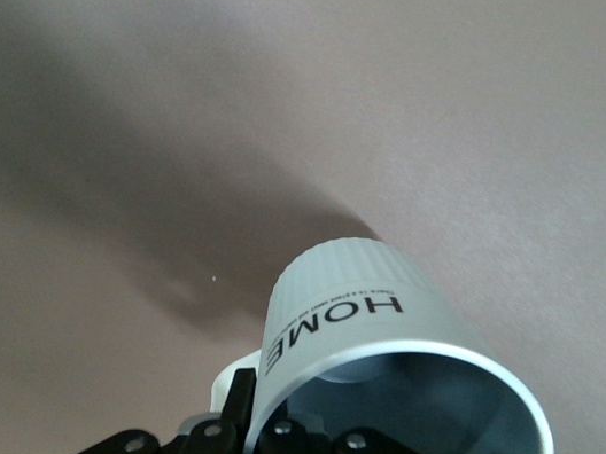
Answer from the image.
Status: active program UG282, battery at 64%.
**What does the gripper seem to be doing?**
It seems to be gripping or holding a pale cup by its rim.

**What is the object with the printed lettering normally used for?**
It looks like a cup or mug, which is normally used for holding drinks.

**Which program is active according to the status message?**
The active program is UG282.

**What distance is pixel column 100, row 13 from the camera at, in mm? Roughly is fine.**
212 mm

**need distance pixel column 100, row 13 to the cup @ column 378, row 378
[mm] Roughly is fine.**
222 mm

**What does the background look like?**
It is a plain, beige-grey surface with a soft dark shadow across it.

